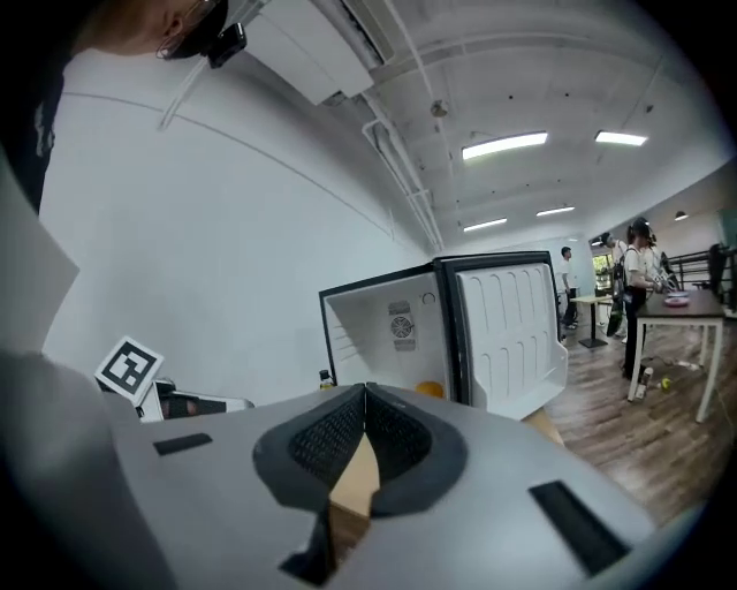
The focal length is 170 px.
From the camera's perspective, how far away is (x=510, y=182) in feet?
8.929

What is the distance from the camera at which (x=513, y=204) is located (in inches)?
132.77

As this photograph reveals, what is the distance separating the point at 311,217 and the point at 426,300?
2.889 ft

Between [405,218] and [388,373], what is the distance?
3205 millimetres

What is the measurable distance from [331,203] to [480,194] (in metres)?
3.857

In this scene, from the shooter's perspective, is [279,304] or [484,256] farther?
[279,304]

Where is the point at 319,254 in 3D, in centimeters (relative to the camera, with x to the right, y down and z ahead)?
(-30.9, -25.8, 104.6)

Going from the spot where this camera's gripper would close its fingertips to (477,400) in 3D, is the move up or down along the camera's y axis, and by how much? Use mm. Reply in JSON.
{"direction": "down", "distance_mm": 171}

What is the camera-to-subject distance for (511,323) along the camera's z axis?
346 millimetres

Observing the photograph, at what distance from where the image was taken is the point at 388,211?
94.95 inches

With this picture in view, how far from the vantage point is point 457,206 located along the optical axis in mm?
3814

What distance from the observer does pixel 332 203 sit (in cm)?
123.8

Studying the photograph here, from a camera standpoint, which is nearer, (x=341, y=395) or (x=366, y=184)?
(x=341, y=395)

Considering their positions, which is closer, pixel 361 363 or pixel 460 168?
pixel 361 363

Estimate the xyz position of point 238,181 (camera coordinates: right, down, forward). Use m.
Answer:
(-0.608, -0.532, 0.611)

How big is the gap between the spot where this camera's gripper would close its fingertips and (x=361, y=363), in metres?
0.606

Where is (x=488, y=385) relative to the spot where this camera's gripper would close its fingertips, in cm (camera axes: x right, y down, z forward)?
(28.7, 15.8, 22.6)

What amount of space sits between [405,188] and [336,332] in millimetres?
2310

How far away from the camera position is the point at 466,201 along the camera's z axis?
3544mm

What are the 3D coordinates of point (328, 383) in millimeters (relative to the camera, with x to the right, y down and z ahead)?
(-143, 311, 568)

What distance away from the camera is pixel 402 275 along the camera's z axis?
42.9cm

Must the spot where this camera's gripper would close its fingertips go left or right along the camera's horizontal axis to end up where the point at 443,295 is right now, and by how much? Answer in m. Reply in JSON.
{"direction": "right", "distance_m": 0.162}

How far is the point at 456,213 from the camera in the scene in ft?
13.031

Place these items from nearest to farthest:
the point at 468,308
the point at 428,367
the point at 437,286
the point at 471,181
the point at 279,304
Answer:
1. the point at 468,308
2. the point at 437,286
3. the point at 428,367
4. the point at 279,304
5. the point at 471,181

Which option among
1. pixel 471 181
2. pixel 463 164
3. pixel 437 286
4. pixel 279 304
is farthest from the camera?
pixel 471 181

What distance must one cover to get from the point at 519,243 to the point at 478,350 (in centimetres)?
530.7

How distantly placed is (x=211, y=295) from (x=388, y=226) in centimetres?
218.3
